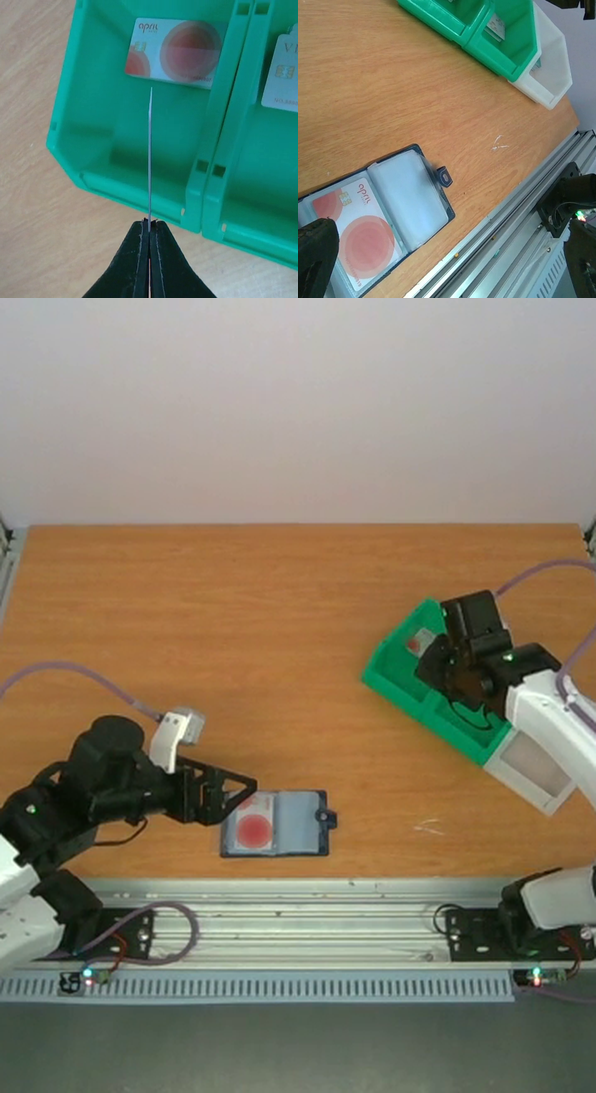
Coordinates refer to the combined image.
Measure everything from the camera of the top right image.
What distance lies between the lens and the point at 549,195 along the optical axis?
0.432 meters

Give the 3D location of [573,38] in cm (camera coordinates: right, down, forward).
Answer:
(33.1, -29.0, 62.5)

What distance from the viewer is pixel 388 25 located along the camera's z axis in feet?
1.082

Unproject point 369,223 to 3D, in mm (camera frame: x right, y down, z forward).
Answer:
(-73, 70, 229)

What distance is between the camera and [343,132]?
25.0cm

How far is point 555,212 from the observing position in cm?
42.4

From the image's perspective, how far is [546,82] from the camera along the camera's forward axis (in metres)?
0.518

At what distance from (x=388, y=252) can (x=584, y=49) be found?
2.195 ft

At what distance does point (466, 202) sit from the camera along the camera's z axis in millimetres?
325

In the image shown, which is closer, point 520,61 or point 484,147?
point 484,147

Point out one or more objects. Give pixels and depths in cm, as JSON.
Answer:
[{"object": "holder", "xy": [411, 198], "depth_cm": 26.2}, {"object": "metal rail", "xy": [525, 217], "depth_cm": 39.3}]

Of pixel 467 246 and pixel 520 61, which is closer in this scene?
pixel 467 246

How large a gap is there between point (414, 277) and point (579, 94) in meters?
0.644

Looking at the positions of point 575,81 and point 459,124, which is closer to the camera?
point 459,124

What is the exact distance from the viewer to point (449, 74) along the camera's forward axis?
1.240 feet

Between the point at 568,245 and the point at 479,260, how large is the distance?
246 mm

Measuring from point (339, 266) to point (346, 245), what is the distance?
0.052 feet

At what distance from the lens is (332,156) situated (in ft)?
0.778
